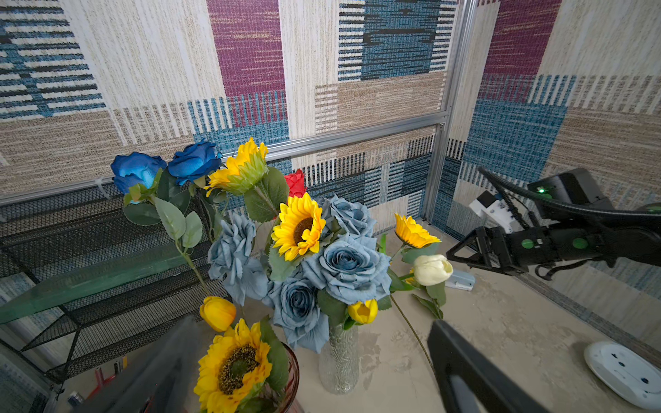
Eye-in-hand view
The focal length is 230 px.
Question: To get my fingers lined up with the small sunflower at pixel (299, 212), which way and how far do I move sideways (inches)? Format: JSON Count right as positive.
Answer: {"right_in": -1.0}

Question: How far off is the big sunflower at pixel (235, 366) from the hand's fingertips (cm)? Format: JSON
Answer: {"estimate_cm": 23.5}

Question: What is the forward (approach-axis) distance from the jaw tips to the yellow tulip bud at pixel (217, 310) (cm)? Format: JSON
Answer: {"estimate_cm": 13.4}

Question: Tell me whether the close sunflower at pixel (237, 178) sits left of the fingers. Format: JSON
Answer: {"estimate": true}

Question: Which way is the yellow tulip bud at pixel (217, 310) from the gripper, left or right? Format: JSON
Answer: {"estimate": "left"}

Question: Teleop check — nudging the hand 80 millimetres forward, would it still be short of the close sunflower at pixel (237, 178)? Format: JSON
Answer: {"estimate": true}

